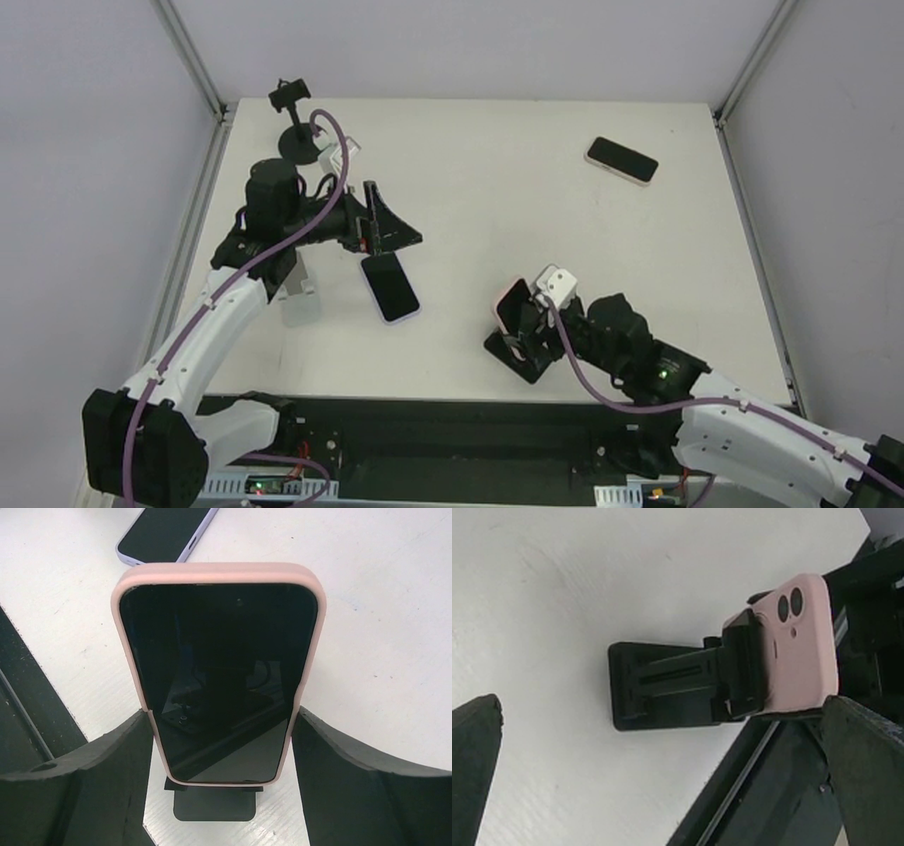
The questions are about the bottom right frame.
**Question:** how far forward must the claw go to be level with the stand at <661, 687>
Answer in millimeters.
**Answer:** 145mm in the pointing direction.

